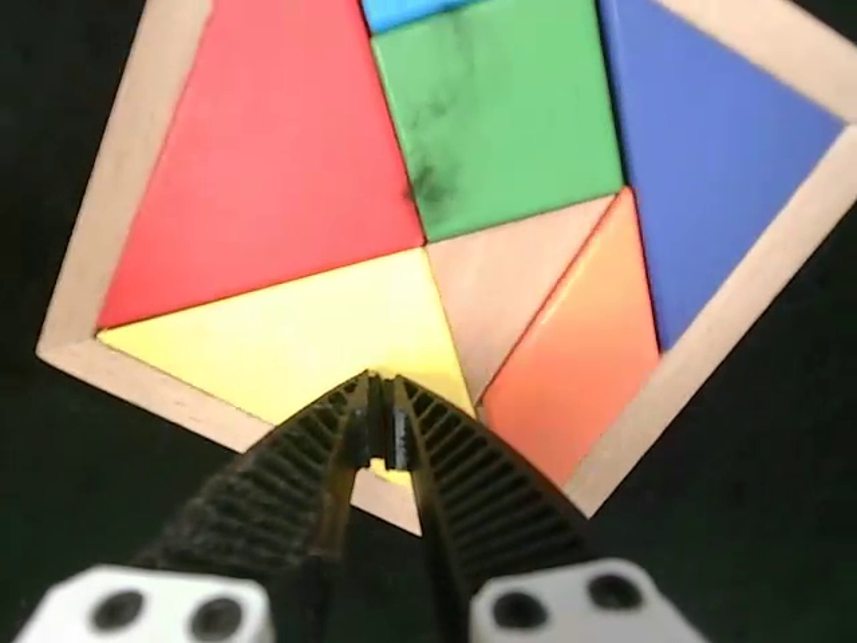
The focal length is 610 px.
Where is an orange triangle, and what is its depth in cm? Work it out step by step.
Location: (589, 347)
Edges: (544, 304), (650, 376)
Size in pixels = √((650 − 544)² + (376 − 304)²) = 128 px
Real size ≈ 2.8 cm
Distance from the camera = focal length × real size ÷ size in pixels = 610 × 2.8 ÷ 128 = 13.3 cm
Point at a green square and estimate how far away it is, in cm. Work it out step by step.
Location: (504, 113)
Edges: (398, 136), (606, 80)
Size in pixels = √((606 − 398)² + (136 − 80)²) = 215 px
Real size ≈ 3.8 cm
Distance from the camera = focal length × real size ÷ size in pixels = 610 × 3.8 ÷ 215 = 10.8 cm
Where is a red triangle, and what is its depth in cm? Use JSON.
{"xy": [275, 161], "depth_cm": 11.4}
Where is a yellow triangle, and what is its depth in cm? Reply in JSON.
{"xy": [308, 336], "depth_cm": 12.7}
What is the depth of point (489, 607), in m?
0.074
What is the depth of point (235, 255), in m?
0.121
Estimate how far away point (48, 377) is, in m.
0.134
